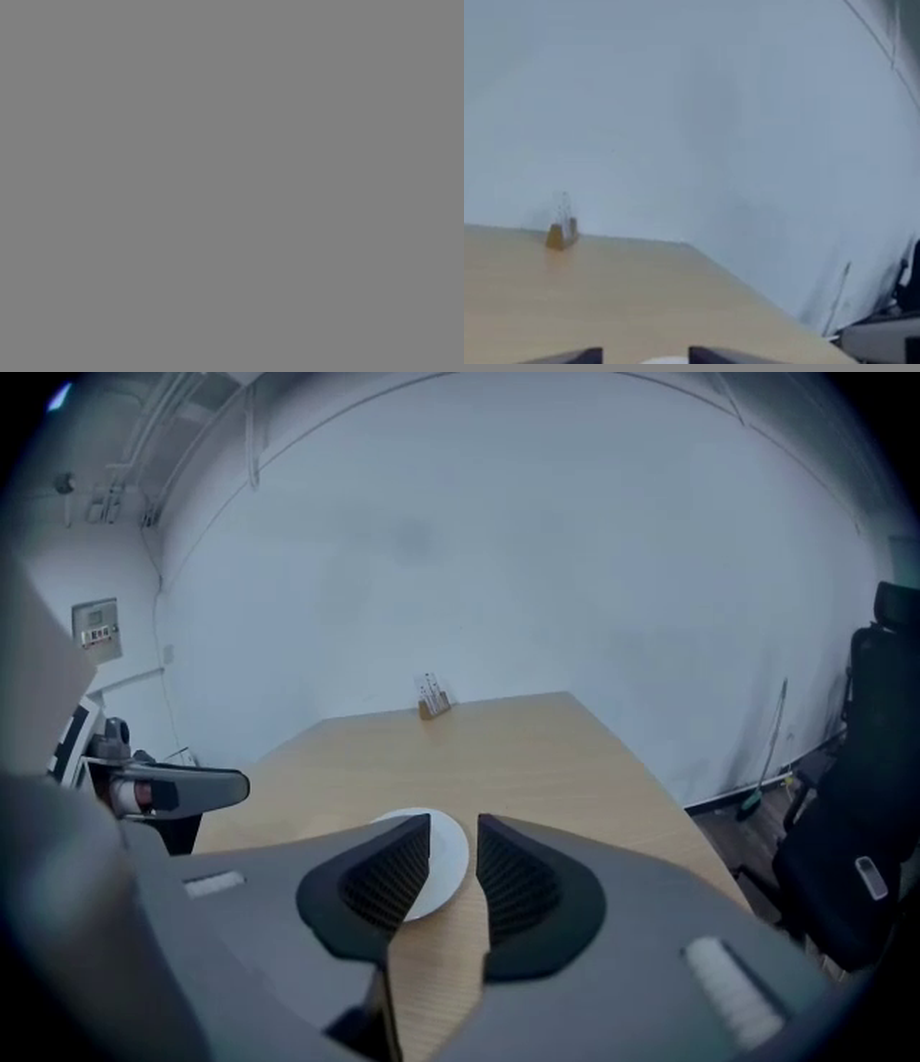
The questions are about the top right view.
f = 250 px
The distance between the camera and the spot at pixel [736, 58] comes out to 32.7 inches.
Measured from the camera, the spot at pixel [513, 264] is 14.3 inches away.
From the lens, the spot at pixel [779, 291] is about 44.9 inches away.
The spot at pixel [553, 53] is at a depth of 21.4 inches.
